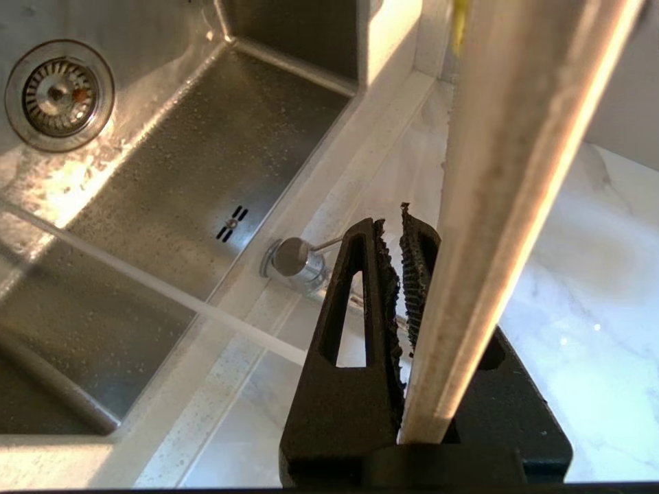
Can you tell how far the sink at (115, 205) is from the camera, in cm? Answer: Somewhere near 53.4 cm.
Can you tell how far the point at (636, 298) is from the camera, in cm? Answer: Somewhere near 56.4 cm.
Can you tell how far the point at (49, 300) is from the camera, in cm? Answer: Somewhere near 49.1 cm.
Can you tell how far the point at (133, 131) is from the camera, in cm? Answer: Somewhere near 55.3 cm.
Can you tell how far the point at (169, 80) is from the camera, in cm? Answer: Somewhere near 56.9 cm.
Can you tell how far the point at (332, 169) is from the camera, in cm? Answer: Somewhere near 60.3 cm.
